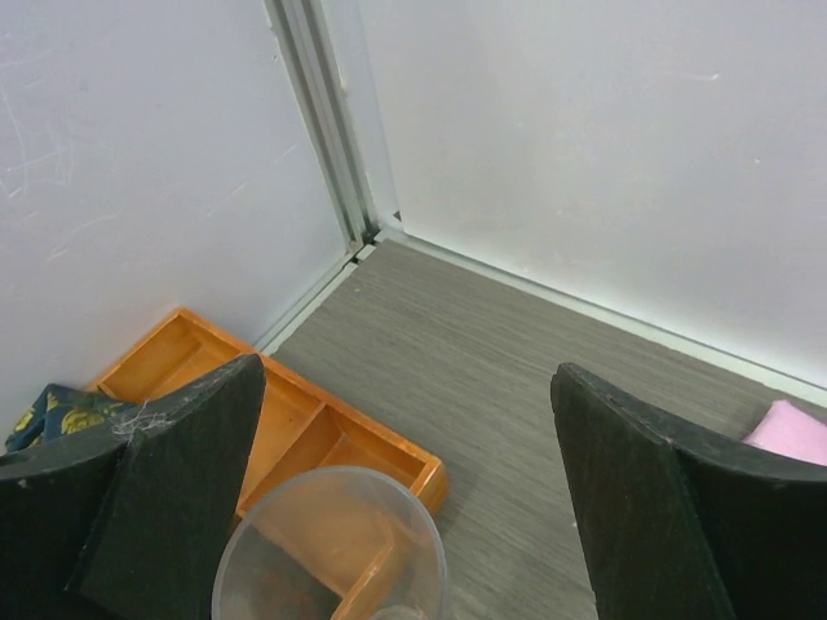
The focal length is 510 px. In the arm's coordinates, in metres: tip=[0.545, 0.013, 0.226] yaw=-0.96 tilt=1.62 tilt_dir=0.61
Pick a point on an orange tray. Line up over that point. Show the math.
Orange tray: at (308, 432)
Going straight down, the gripper lands at: (450, 571)
Offset right in the picture: about -0.087 m
Offset up in the picture: about 0.076 m
Picture right, in the arm's axes = (cos(yaw), sin(yaw)) = (cos(-0.96), sin(-0.96)) = (0.574, -0.819)
Picture up, in the arm's axes = (-sin(yaw), cos(yaw)) = (0.819, 0.574)
Move = offset right * picture right + offset up * picture up = -0.087 * (0.574, -0.819) + 0.076 * (0.819, 0.574) = (0.012, 0.115) m
New position = tip + move = (0.545, 0.013) + (0.012, 0.115) = (0.557, 0.128) m
Distance to move = sqrt(0.012^2 + 0.115^2) = 0.116 m
Lined up to begin with (within 0.02 m)? 0.116 >= 0.02, so no
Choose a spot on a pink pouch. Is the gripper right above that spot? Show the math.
Pink pouch: at (791, 433)
Going straight down, the gripper lands at: (450, 571)
Offset right in the picture: about 0.208 m
Offset up in the picture: about 0.060 m
Picture right, in the arm's axes = (cos(yaw), sin(yaw)) = (cos(-0.96), sin(-0.96)) = (0.574, -0.819)
Picture up, in the arm's axes = (-sin(yaw), cos(yaw)) = (0.819, 0.574)
Move = offset right * picture right + offset up * picture up = 0.208 * (0.574, -0.819) + 0.060 * (0.819, 0.574) = (0.169, -0.136) m
New position = tip + move = (0.545, 0.013) + (0.169, -0.136) = (0.714, -0.123) m
Distance to move = sqrt(0.169^2 + (-0.136)^2) = 0.217 m
Lined up (within 0.02 m)? 0.217 >= 0.02, so no
